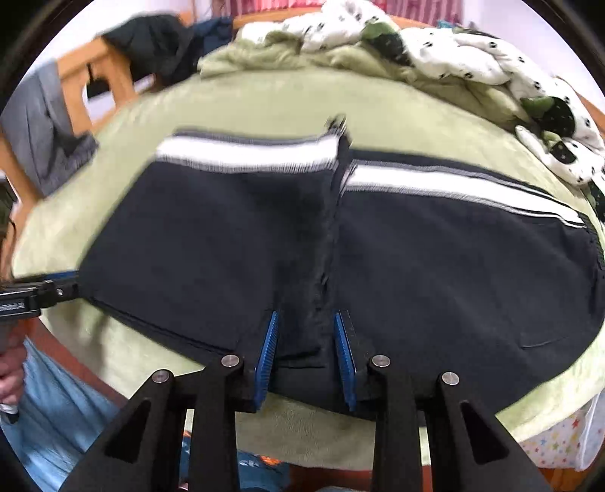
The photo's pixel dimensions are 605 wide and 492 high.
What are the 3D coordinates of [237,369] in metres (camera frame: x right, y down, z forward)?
(-0.023, 0.037, 0.069)

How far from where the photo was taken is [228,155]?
22.7 cm

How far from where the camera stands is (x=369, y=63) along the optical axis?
1.649ft

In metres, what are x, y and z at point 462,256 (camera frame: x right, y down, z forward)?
(0.137, -0.001, 0.174)

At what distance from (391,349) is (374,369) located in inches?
2.85

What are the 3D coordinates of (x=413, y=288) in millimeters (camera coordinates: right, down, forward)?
(77, 22, 157)

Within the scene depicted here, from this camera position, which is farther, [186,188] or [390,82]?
[390,82]

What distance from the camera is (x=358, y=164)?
0.233m

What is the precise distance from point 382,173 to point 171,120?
1.645ft

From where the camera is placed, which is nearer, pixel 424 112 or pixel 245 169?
pixel 245 169

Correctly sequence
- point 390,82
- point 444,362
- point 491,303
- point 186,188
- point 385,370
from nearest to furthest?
point 385,370 < point 444,362 < point 491,303 < point 186,188 < point 390,82

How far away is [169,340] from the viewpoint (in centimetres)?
13.8

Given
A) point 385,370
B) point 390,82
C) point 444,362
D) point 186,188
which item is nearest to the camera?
point 385,370

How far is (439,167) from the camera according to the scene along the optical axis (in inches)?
8.99

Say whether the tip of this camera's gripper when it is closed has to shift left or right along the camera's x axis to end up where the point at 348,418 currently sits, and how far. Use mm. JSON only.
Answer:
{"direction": "right", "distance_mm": 26}

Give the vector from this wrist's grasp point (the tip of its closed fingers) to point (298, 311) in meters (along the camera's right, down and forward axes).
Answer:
(-0.006, -0.004, 0.012)

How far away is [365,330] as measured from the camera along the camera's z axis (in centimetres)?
14.1

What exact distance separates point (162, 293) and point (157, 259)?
0.116 feet

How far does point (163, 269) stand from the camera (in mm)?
165

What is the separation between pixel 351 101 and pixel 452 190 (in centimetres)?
31.5

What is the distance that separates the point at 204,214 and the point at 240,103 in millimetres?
374

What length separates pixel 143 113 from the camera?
1.651 feet

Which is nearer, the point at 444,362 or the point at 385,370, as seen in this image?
the point at 385,370

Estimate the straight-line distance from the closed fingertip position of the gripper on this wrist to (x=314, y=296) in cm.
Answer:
2.2

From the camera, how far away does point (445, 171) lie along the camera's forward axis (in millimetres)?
225

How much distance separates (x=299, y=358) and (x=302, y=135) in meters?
0.299

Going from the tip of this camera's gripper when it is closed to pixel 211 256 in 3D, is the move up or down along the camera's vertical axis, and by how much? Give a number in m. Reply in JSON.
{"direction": "up", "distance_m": 0.038}
